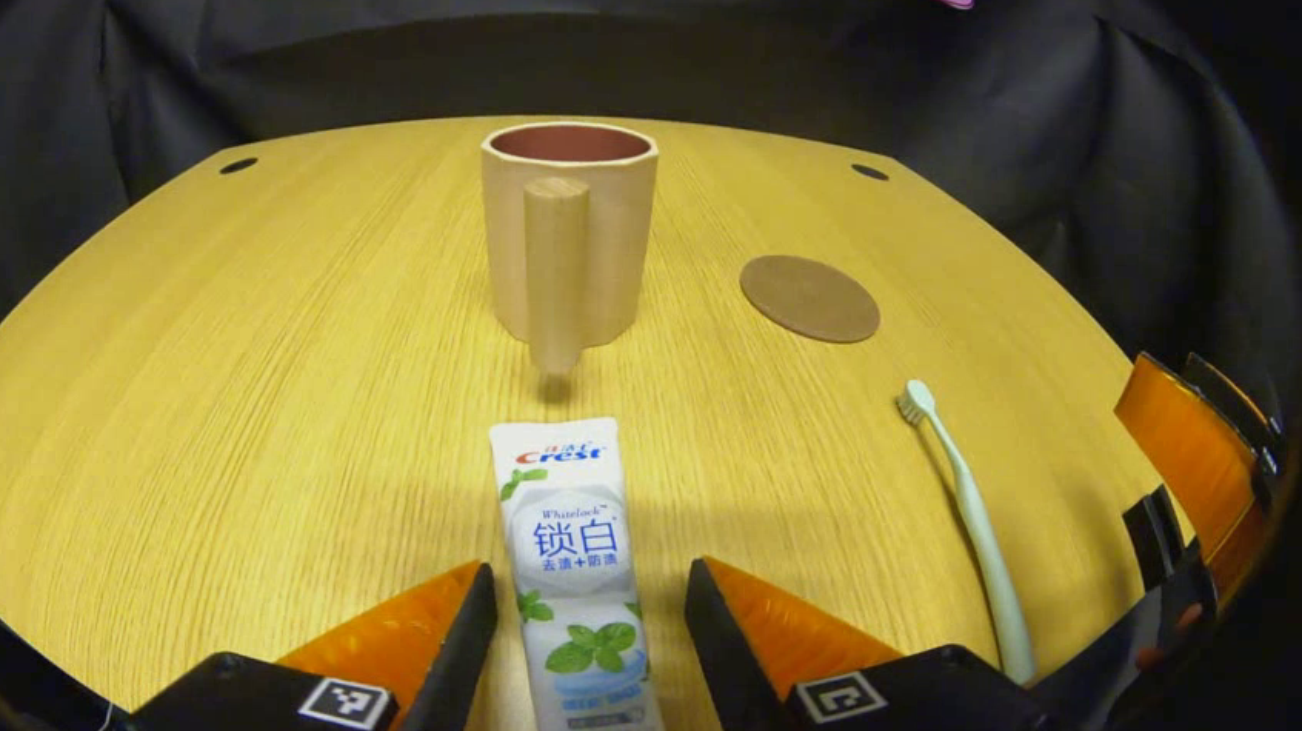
I need the width of the beige cup at pixel x=593, y=143.
A) 13.8 centimeters
B) 7.0 centimeters
C) 27.2 centimeters
B

Can you tell how far the toothbrush at pixel x=914, y=405 is from the camera?
A) 9.8 centimeters
B) 4.8 centimeters
C) 20.0 centimeters
D) 2.3 centimeters
C

What's the distance from my viewpoint to the beige cup at pixel x=593, y=143?
A) 21.8 centimeters
B) 42.4 centimeters
C) 82.7 centimeters
A

